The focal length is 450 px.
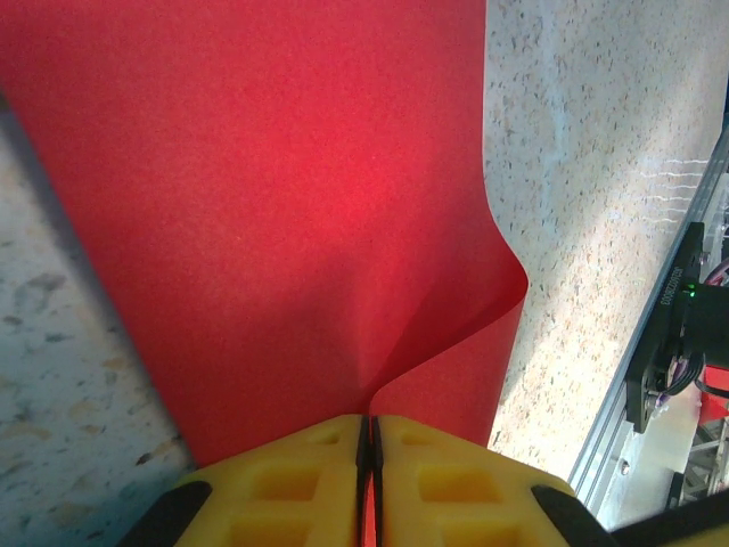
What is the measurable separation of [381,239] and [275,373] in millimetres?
34

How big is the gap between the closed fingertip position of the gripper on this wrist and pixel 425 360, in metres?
0.025

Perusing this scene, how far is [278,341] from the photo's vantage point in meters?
0.077

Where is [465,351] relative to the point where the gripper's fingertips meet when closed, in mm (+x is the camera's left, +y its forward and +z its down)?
(-26, 27, -13)

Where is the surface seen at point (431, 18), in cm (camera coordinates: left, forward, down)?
(-1.4, 9.5, -5.5)

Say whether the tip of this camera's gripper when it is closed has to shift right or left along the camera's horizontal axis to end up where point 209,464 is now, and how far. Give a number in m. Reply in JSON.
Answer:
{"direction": "left", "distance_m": 0.027}

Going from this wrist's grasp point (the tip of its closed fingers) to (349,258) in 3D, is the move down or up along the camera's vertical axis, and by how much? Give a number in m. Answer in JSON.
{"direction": "up", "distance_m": 0.037}

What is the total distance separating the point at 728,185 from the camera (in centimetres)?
53.9

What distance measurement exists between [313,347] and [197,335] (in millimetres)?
23

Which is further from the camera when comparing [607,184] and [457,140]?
[607,184]

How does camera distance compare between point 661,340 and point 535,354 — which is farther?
point 661,340

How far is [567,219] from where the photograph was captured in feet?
0.574

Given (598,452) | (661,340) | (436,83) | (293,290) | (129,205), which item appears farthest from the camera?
(661,340)

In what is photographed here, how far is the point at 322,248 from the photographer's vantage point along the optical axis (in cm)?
8.1

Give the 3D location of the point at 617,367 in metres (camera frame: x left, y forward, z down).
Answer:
(-0.161, 0.279, 0.060)

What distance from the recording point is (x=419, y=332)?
10.7cm

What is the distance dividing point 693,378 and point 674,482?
1.378 ft

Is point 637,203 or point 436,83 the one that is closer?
point 436,83

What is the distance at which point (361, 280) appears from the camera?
0.089 metres

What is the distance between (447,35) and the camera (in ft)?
0.328

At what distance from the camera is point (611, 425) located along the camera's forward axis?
292 millimetres

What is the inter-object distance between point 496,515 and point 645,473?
472 mm

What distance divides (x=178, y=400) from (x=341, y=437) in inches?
1.11

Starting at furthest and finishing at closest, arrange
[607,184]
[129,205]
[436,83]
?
1. [607,184]
2. [436,83]
3. [129,205]

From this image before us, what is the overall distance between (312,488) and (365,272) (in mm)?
40

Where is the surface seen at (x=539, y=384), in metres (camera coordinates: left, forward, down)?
(-0.071, 0.180, 0.046)

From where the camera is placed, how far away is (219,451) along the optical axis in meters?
0.073
